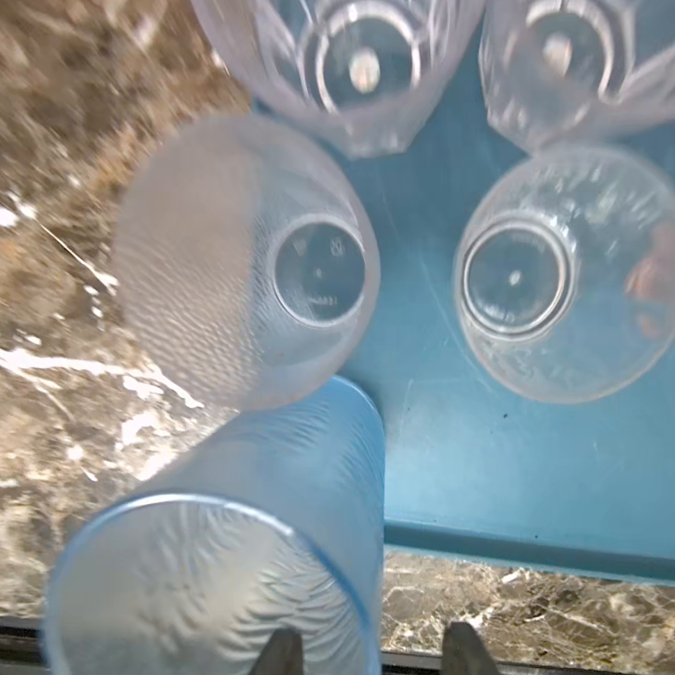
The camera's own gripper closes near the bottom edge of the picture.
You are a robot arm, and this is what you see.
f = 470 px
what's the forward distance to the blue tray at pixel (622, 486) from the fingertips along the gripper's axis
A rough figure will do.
14 centimeters
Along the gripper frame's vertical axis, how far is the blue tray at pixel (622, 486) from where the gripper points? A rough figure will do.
Down 7 centimeters
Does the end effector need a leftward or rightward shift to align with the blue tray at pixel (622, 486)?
Right
